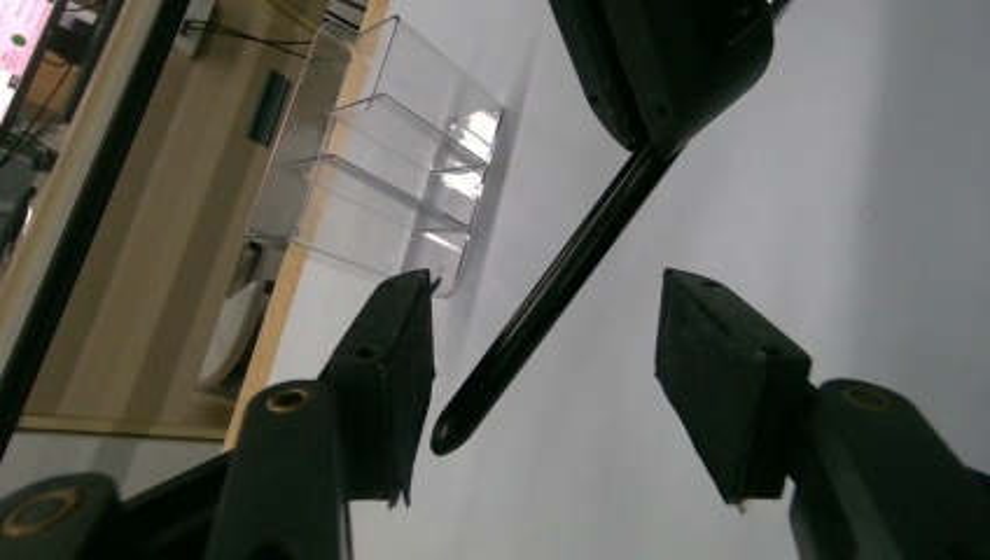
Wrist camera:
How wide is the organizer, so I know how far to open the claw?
~11.3 cm
